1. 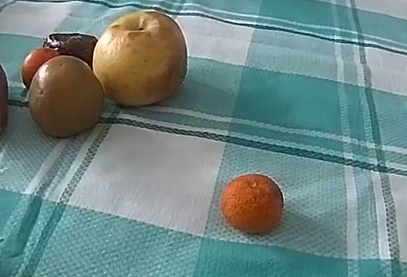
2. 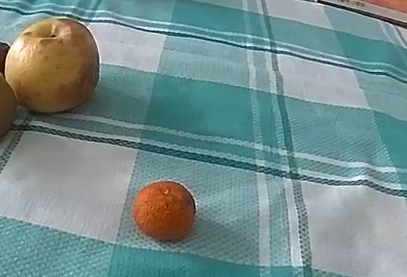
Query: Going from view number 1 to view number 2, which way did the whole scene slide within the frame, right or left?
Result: left
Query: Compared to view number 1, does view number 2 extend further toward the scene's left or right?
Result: right
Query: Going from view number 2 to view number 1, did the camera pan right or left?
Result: left
